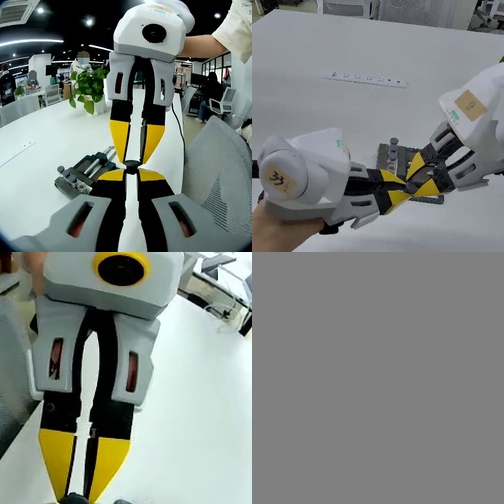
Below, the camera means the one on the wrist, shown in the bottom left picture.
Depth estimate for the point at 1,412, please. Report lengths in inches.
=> ~10.3 in
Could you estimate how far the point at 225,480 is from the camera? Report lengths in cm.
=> ~33.8 cm
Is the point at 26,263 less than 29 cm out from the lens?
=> Yes
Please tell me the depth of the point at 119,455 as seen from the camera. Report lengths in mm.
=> ~127 mm
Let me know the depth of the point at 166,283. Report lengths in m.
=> ~0.111 m
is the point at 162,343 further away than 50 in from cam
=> No
